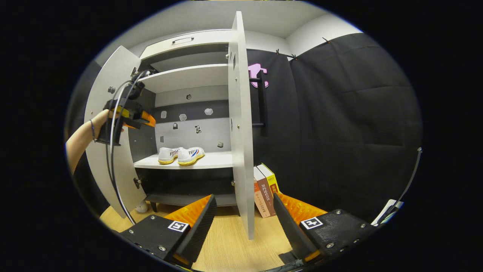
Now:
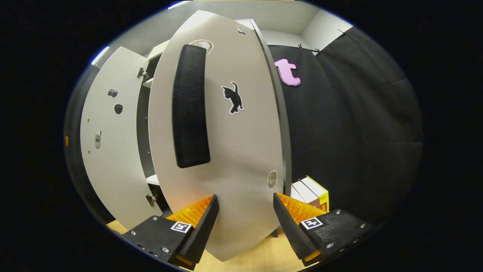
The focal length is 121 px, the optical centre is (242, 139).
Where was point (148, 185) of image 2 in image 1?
[135, 169]
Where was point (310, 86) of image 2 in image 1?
[276, 90]
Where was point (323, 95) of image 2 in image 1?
[287, 97]
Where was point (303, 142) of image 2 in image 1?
[263, 137]
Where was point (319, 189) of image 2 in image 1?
[268, 172]
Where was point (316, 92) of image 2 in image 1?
[281, 95]
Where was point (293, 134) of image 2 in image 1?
[255, 130]
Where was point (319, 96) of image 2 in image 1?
[283, 98]
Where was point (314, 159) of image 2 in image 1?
[273, 152]
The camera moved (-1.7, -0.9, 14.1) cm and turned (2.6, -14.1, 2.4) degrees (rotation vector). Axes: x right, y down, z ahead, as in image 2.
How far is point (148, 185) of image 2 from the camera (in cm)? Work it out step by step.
Match in image 1: (135, 169)
Lens distortion: too large to triangulate
Depth by eye ~ 32.8 cm
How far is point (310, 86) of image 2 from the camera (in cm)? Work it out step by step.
Match in image 1: (276, 90)
Lens distortion: too large to triangulate
Depth by eye ~ 75.7 cm
